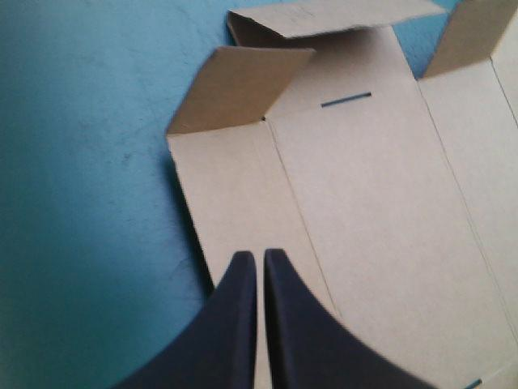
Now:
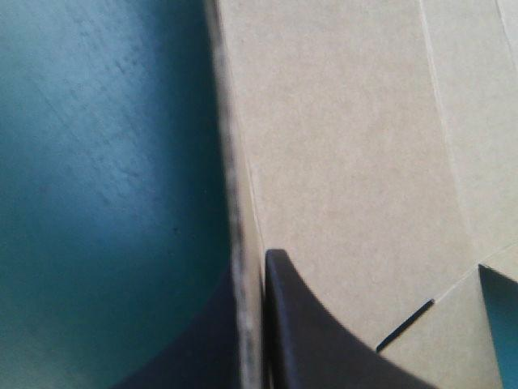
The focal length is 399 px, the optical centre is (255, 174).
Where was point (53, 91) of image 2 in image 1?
[156, 89]
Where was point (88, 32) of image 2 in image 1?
[194, 57]
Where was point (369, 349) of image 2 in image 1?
on the gripper
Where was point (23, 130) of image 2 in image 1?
[128, 109]
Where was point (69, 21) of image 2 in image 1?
[183, 46]
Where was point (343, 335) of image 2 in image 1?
on the gripper
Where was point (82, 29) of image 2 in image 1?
[190, 54]
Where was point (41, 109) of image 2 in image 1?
[144, 99]
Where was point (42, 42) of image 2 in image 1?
[161, 54]
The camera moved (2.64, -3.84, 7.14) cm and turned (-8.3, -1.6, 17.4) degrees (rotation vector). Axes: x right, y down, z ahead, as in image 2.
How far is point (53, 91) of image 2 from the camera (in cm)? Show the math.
Match in image 1: (156, 89)
Lens distortion: small
Corrected for the turn = (156, 89) rotated by (8.3, 1.6, -17.4) degrees = (134, 62)
Disparity in x = 134 - 53 = 81 px
Pixels from centre = 134 - 255 = -121 px
Depth = (focal length · move right - pixels from centre · move ahead) / disparity = (399 · 2.64 - (-121) · 7.14) / 81 = (1053.36 - (-863.94)) / 81 = 1917.3 / 81 = 23.7 cm
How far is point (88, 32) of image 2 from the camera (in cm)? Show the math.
Match in image 1: (194, 57)
Lens distortion: small
Corrected for the turn = (194, 57) rotated by (8.3, 1.6, -17.4) degrees = (160, 16)
Disparity in x = 160 - 88 = 72 px
Pixels from centre = 160 - 255 = -95 px
Depth = (focal length · move right - pixels from centre · move ahead) / disparity = (399 · 2.64 - (-95) · 7.14) / 72 = (1053.36 - (-678.3)) / 72 = 1731.66 / 72 = 24.1 cm
